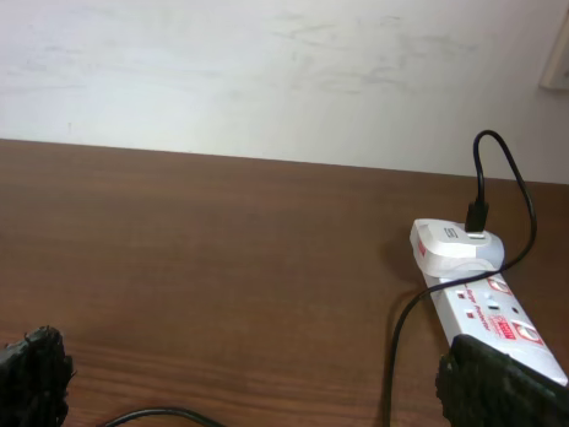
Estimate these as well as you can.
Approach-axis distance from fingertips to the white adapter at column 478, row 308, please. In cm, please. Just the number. 18.3
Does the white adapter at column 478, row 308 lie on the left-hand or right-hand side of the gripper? right
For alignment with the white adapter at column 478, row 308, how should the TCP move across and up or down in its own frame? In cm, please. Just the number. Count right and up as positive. 17.5, -13.6
